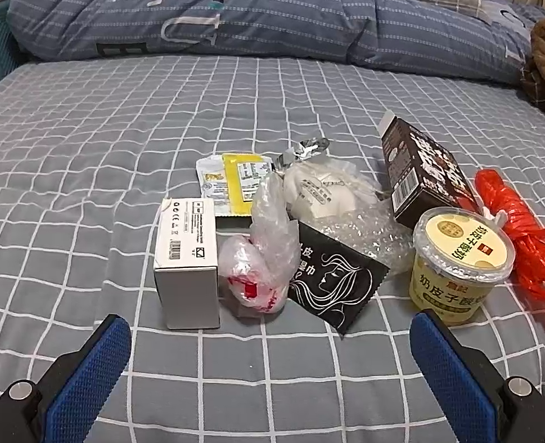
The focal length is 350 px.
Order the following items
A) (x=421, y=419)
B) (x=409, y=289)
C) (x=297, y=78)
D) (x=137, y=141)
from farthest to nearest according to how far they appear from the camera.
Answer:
1. (x=297, y=78)
2. (x=137, y=141)
3. (x=409, y=289)
4. (x=421, y=419)

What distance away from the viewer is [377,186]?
38.7 cm

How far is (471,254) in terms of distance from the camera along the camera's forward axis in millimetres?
223

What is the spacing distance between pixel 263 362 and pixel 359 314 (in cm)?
8.6

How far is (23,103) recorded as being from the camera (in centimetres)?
58.3

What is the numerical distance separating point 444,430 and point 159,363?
21.4cm

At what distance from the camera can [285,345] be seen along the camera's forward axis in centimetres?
23.9

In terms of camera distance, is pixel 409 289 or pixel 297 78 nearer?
pixel 409 289

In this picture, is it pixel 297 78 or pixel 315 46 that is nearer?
pixel 297 78

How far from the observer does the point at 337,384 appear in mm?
216

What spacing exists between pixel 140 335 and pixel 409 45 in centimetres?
89.0

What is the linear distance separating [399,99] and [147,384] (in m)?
0.694

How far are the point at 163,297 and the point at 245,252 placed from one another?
2.65 inches

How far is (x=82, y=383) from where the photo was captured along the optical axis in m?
0.076

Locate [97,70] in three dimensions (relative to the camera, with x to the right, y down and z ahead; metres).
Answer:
(-0.440, -0.383, 0.734)

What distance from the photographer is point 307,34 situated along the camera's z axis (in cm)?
75.3

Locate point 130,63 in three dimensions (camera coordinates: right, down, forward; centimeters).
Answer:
(-36.2, -40.4, 76.9)

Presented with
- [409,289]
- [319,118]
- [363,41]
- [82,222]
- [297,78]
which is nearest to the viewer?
[409,289]

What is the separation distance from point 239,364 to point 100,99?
58.3 cm

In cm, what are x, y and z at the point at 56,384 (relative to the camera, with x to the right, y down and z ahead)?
(-5.5, 4.2, 6.9)

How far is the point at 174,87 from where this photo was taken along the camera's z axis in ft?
2.079

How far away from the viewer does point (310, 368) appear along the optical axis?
22.4cm
